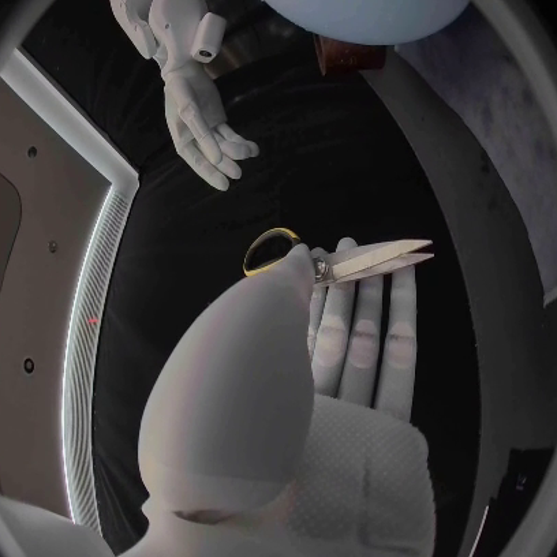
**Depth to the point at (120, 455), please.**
About 554mm.

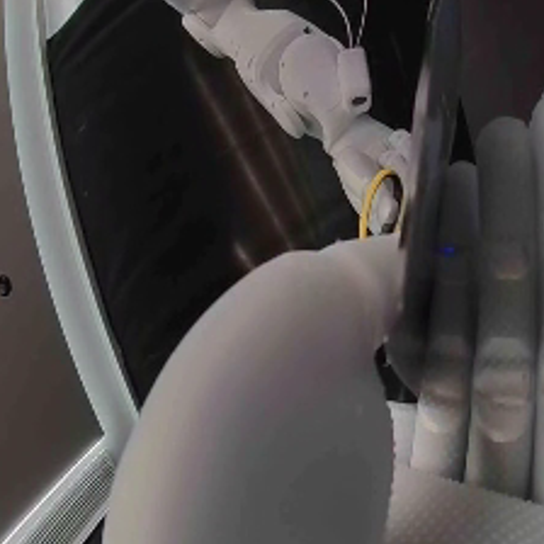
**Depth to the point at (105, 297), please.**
About 1386mm.

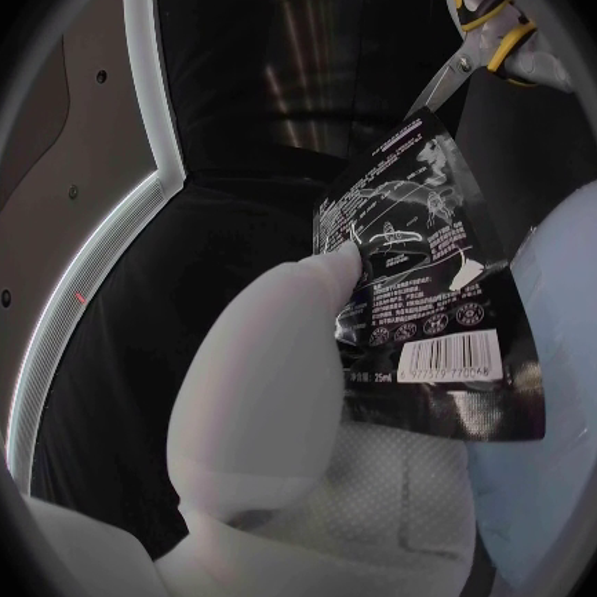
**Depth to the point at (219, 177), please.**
About 1161mm.

